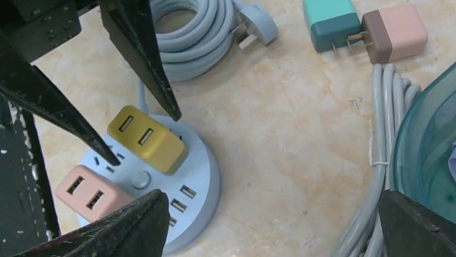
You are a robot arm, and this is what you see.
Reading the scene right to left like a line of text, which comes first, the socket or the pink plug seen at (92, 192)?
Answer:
the socket
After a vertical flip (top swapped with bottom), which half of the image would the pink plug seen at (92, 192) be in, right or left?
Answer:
left
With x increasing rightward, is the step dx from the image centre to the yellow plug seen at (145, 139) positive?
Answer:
no
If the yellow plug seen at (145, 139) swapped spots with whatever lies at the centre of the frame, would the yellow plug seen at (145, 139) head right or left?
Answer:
right
